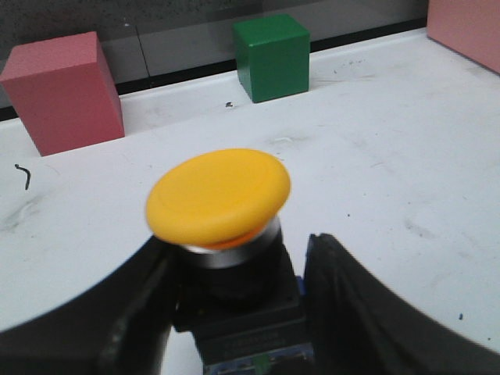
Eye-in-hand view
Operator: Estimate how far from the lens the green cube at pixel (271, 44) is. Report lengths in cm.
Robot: Around 28.0cm.
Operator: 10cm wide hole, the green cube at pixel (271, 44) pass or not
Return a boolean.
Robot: true
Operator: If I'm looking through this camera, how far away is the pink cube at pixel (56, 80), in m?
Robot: Close to 0.247m.
